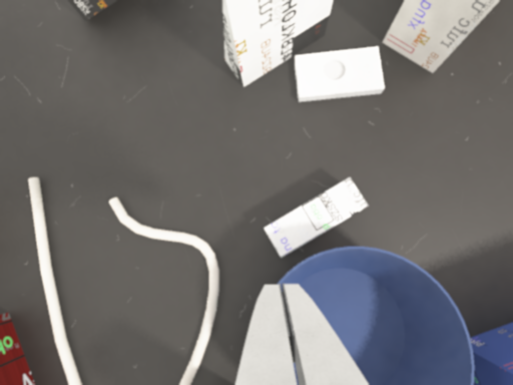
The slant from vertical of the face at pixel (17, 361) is 0 degrees.
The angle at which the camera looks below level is 80 degrees.
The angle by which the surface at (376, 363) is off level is 0 degrees.
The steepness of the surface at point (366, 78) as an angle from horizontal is 0 degrees.
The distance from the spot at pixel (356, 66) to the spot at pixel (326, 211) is 113 mm.
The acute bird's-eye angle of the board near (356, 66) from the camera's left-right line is 5 degrees.
